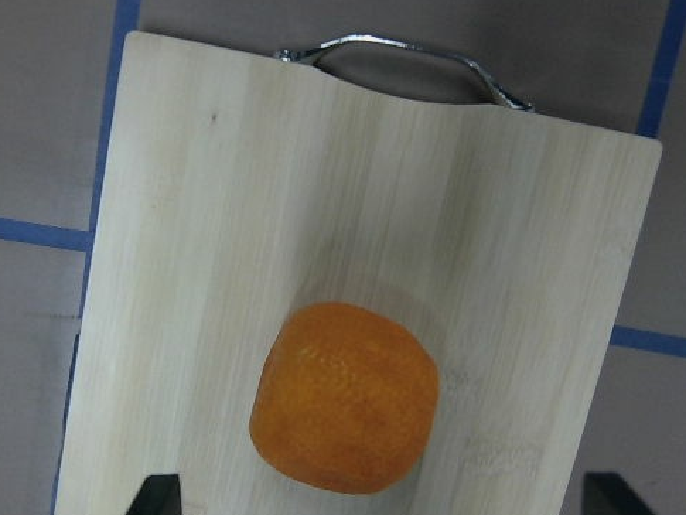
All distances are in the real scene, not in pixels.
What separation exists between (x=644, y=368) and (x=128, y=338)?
0.22m

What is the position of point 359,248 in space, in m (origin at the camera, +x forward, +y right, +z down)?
(0.259, 0.007, -0.004)

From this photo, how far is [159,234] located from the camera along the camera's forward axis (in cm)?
25.1

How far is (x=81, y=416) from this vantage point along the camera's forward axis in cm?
26.9

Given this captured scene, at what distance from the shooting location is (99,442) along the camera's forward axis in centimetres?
27.1

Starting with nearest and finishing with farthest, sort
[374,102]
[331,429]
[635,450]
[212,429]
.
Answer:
[331,429] < [374,102] < [212,429] < [635,450]

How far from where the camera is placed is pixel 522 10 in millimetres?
256

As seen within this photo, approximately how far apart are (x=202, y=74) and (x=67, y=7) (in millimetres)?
60

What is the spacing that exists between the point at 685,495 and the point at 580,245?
13.8 centimetres

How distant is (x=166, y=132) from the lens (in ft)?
0.80

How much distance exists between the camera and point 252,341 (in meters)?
0.26

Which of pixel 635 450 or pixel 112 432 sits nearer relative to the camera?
pixel 112 432

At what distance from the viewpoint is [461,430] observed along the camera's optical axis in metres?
0.28

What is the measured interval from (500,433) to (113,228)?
179 millimetres

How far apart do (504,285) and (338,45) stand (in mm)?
115

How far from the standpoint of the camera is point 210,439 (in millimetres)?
269

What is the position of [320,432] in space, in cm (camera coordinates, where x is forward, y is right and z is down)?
(20.8, -0.7, 5.5)

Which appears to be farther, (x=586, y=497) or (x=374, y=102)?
(x=374, y=102)

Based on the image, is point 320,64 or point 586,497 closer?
point 586,497

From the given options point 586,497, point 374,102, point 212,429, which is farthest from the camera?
point 212,429

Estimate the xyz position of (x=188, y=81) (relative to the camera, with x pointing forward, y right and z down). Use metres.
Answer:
(0.241, -0.057, -0.065)

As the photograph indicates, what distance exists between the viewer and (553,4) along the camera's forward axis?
25.6 centimetres

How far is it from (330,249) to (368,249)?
1.5 centimetres
